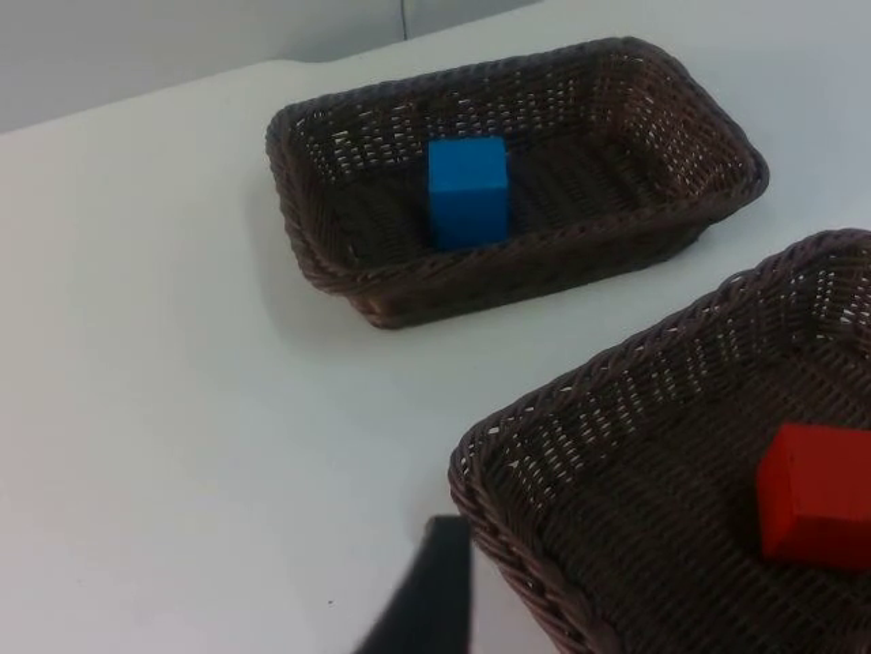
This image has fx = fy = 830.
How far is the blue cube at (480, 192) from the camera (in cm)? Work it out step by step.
True size ≈ 5.0 cm
Edges: (429, 195), (509, 191)
Apparent size = √((509 − 429)² + (195 − 191)²) = 80 px
Depth = focal length × true size ÷ apparent size = 830 × 5.0 ÷ 80 = 51.9 cm
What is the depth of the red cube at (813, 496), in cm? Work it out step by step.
True size ≈ 6.6 cm
Edges: (813, 425), (813, 564)
Apparent size = 564 − 425 = 139 px
Depth = focal length × true size ÷ apparent size = 830 × 6.6 ÷ 139 = 39.4 cm
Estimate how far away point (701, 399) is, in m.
0.47
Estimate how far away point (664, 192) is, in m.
0.58
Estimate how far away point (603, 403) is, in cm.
43.4
